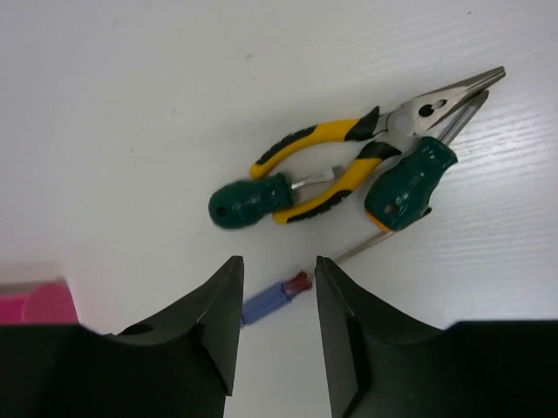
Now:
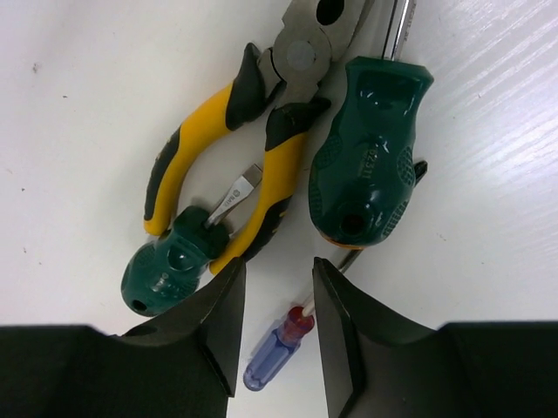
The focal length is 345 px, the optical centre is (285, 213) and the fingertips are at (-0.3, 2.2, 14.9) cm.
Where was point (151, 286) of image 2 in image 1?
[238, 203]
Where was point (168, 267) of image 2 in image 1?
[258, 197]
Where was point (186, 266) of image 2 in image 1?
[271, 201]
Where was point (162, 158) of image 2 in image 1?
[294, 135]
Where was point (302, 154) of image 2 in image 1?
[374, 170]
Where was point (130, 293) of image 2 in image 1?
[218, 202]
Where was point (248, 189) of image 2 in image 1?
[331, 177]
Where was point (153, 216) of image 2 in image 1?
[263, 164]
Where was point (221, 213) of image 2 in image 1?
[306, 184]
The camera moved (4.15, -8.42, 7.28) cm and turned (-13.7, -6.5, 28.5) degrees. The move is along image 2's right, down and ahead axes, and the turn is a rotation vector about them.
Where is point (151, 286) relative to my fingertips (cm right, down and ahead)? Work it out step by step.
Match in image 1: (238, 203)
Lens distortion: small
Without the rotation = (238, 203) rotated by (13.7, 6.5, -28.5) degrees = (256, 137)
Parallax in y = 137 − 286 = -149 px
Pixels from centre = 137 − 213 = -76 px
Depth = (focal length × move down − pixels from centre × move ahead) / parallax = (345 × (-8.42) − (-76) × 7.28) / (-149) = (-2904.9 − (-553.28)) / (-149) = -2351.62 / (-149) = 15.8 cm
Right of the camera = (x − centre x) × depth / focal length = (151 − 285) × 15.8 / 345 = -6.1 cm
Down from the camera = (y − centre y) × depth / focal length = (286 − 213) × 15.8 / 345 = 3.3 cm
Offset = (right, down, depth) − fingertips = (-6.1, 3.3, 15.8) − (-0.3, 2.2, 14.9) = (-5.8, 1.1, 0.9) cm
Between the fingers? no
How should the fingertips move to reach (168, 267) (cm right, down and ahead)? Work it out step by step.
Match in image 1: (258, 197)
Lens distortion: small
Without the rotation = (258, 197) rotated by (13.7, 6.5, -28.5) degrees = (270, 121)
Parallax in y = 121 − 267 = -146 px
Pixels from centre = 121 − 213 = -92 px
Depth = (focal length × move down − pixels from centre × move ahead) / parallax = (345 × (-8.42) − (-92) × 7.28) / (-146) = (-2904.9 − (-669.76)) / (-146) = -2235.14 / (-146) = 15.3 cm
Right of the camera = (x − centre x) × depth / focal length = (168 − 285) × 15.3 / 345 = -5.2 cm
Down from the camera = (y − centre y) × depth / focal length = (267 − 213) × 15.3 / 345 = 2.4 cm
Offset = (right, down, depth) − fingertips = (-5.2, 2.4, 15.3) − (-0.3, 2.2, 14.9) = (-4.9, 0.2, 0.4) cm
Between the fingers? maybe
